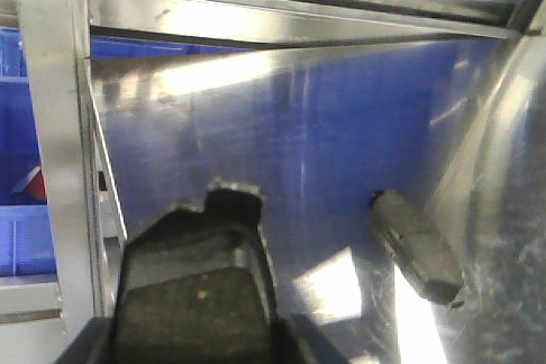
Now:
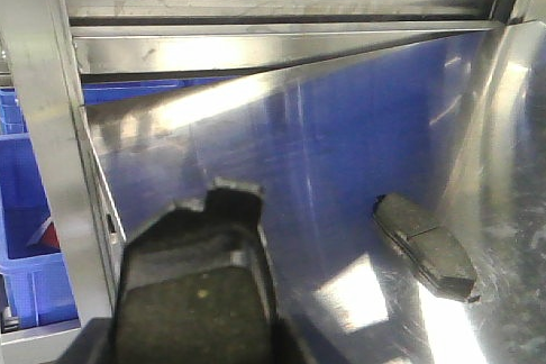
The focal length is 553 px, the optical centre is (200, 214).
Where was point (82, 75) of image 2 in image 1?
[91, 27]
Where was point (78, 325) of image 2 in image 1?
[54, 280]
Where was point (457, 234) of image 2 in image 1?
[448, 238]
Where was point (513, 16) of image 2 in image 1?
[532, 27]
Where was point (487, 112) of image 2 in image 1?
[489, 121]
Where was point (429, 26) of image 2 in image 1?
[447, 26]
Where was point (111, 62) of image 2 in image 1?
[123, 17]
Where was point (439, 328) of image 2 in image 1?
[419, 329]
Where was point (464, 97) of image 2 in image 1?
[469, 102]
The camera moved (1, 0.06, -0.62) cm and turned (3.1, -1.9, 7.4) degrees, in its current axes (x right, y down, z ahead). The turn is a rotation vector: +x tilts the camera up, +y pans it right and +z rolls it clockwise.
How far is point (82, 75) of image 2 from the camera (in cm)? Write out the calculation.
In image 1: (91, 27)
Lens distortion: small
With the camera's turn undone = (91, 27) rotated by (-3.1, 1.9, -7.4) degrees = (91, 75)
Disparity in x = 91 - 82 = 9 px, too small to triangulate
Depth: about 59.1 cm
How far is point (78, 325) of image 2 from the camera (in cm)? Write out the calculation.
In image 1: (54, 280)
Lens distortion: small
With the camera's turn undone = (54, 280) rotated by (-3.1, 1.9, -7.4) degrees = (84, 327)
Disparity in x = 84 - 78 = 6 px, too small to triangulate
Depth: about 90.2 cm
